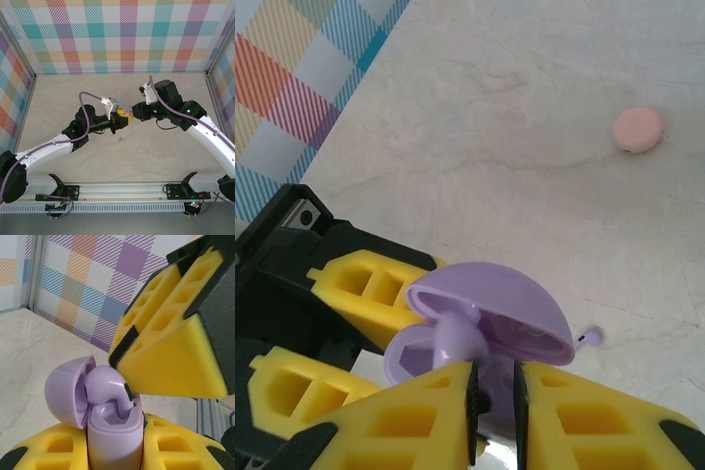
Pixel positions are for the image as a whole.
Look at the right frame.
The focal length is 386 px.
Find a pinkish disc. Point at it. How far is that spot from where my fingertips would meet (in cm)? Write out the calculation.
Where the fingertips would meet: pixel (495, 381), depth ≈ 9.3 cm
Pinkish disc: pixel (638, 130), depth ≈ 39.4 cm
Forward = object depth − fingertip depth = 39.4 − 9.3 = 30.1 cm
Right of the fingertips ≈ 15.2 cm
Down from the fingertips ≈ -14.4 cm
Straight-line distance = √(forward² + right² + down²) = √(30.1² + 15.2² + (-14.4)²) = 36.7 cm
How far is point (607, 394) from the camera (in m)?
0.070
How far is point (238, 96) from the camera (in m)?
0.596
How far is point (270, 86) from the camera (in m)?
0.623
